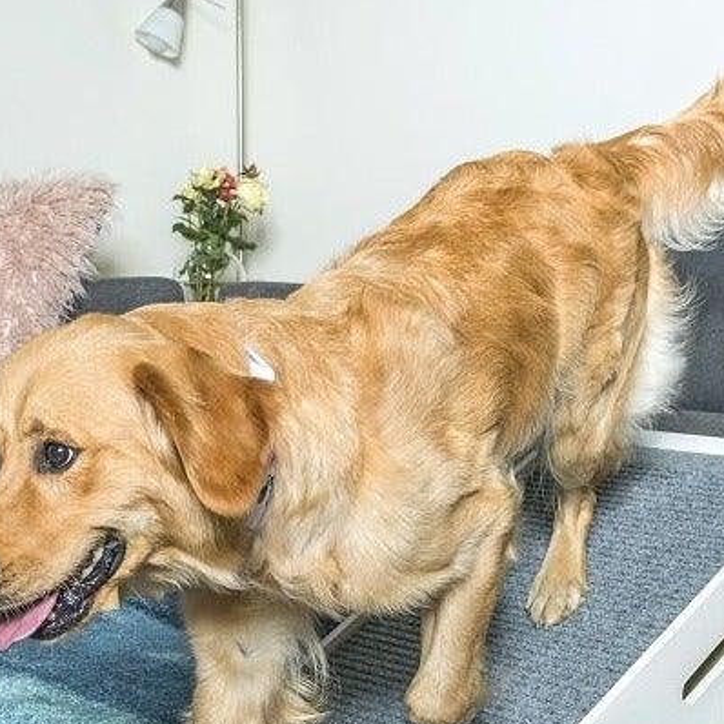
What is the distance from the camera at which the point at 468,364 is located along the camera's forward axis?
6.10 ft

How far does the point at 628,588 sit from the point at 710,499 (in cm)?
19

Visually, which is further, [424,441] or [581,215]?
[581,215]

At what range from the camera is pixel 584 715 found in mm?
1929

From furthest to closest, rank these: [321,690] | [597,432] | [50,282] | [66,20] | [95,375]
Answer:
[66,20]
[50,282]
[597,432]
[321,690]
[95,375]

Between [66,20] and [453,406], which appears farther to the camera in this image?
[66,20]

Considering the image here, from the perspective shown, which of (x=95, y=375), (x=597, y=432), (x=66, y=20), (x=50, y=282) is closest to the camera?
(x=95, y=375)

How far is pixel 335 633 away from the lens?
2.31 m

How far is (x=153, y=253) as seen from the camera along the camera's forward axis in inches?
213

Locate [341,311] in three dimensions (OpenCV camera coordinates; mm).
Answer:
(-24, -57, 1805)

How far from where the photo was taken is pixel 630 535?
2.33 meters

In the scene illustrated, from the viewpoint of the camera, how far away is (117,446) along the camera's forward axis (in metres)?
1.56

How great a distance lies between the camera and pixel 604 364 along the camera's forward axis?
2.30 meters

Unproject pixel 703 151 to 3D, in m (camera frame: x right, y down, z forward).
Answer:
(0.54, -0.33, 2.53)

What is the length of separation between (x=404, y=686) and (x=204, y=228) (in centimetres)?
287

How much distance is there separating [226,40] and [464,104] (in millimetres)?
1146

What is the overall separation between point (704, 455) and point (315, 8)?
3153mm

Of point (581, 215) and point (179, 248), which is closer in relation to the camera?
point (581, 215)

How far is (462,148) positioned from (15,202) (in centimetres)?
138

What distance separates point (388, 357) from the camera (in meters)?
1.77

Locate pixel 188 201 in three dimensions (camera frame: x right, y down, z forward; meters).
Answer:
(-0.53, -0.49, 4.86)

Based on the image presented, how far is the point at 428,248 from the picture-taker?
6.66 ft

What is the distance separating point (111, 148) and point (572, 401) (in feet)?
10.9
